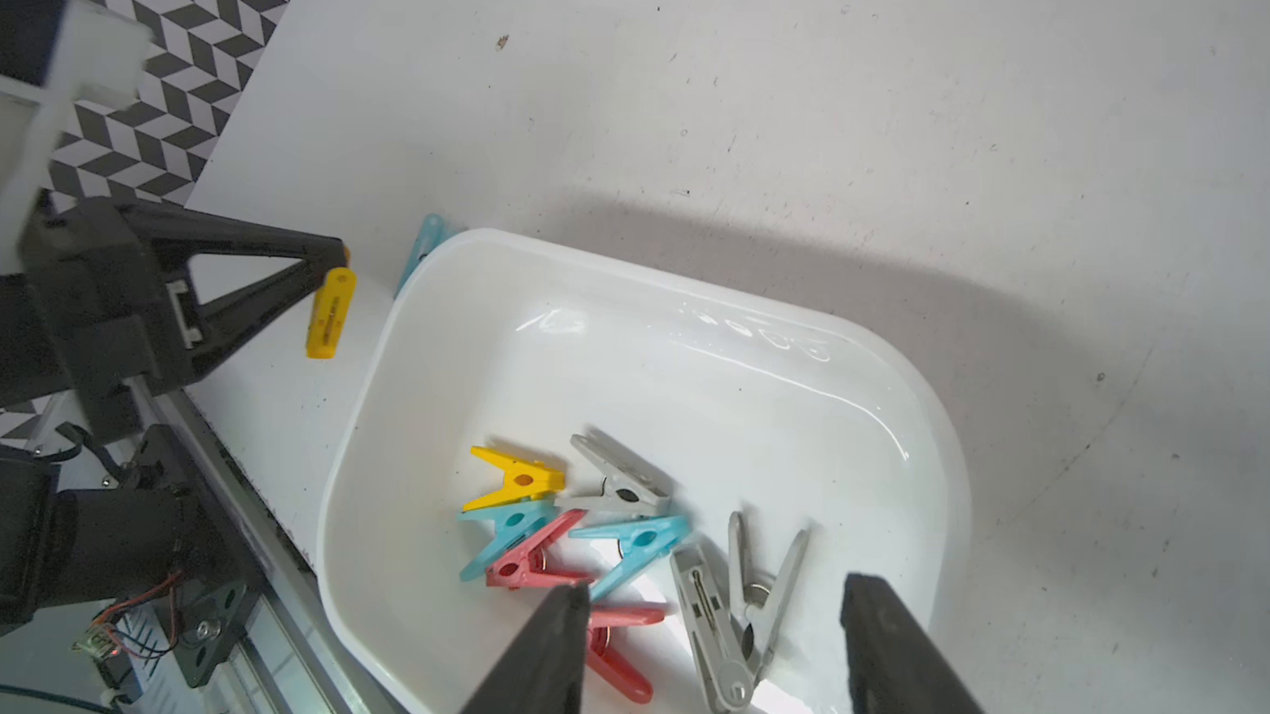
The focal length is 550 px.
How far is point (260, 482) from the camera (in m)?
0.348
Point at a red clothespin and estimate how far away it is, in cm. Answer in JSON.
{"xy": [518, 569], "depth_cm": 24.7}
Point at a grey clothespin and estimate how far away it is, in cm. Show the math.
Position in the image: (730, 627)
Opposite edges: (679, 596), (778, 627)
Size in pixels = sqrt((778 - 679)^2 + (627 - 596)^2) = 104 px
True size: about 3.8 cm
Depth = focal length * true size / size in pixels = 550 * 3.8 / 104 = 20.1 cm
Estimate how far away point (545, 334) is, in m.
0.279
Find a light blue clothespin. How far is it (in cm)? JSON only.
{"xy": [648, 539], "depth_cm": 22.9}
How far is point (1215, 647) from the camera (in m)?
0.158
